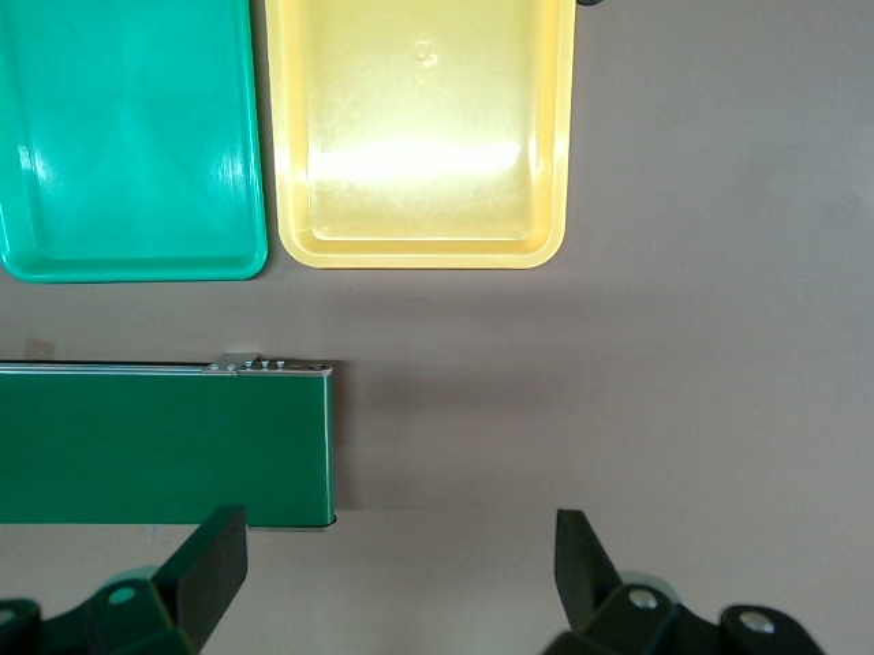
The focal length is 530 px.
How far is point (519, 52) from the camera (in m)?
0.481
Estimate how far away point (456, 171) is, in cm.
50.4
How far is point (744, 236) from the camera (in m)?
0.519
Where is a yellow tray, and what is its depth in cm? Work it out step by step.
Position in the image: (424, 109)
Edges: (273, 134), (567, 134)
Size in the image = 567 - 273 = 294 px
True size ~ 26.4 cm
Depth = focal length * true size / size in the image = 530 * 26.4 / 294 = 47.6 cm
